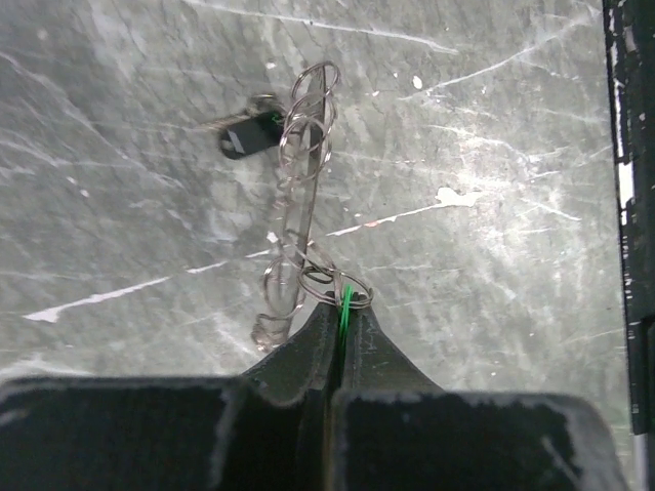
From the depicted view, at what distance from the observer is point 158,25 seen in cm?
27.3

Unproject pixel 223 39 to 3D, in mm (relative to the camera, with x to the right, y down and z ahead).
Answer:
(-62, -126, 276)

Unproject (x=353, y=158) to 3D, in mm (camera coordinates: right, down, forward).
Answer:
(18, -59, 299)

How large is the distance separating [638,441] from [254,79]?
1.464 feet

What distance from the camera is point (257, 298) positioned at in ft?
1.059

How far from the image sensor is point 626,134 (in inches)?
11.87

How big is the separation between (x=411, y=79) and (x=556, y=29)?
103mm

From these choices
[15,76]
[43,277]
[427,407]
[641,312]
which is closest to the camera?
[427,407]

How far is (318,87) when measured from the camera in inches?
11.21

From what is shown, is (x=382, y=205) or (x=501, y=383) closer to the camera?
(x=382, y=205)

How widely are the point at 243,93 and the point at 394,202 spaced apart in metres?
0.121

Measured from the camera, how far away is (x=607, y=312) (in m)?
0.340

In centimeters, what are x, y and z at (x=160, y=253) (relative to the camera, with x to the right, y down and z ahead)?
(-11.2, 0.6, 31.1)

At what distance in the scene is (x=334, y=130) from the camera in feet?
0.962

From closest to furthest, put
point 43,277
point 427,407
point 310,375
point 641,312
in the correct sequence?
point 427,407 < point 310,375 < point 43,277 < point 641,312

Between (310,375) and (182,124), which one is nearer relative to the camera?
(310,375)

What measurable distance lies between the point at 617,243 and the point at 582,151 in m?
0.081

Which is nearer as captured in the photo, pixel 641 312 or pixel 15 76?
pixel 15 76

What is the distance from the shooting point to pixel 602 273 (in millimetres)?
331

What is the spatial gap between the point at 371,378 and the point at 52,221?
0.294 metres

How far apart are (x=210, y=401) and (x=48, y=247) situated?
1.061 ft

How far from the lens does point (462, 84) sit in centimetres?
28.8

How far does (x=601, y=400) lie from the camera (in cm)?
36.3
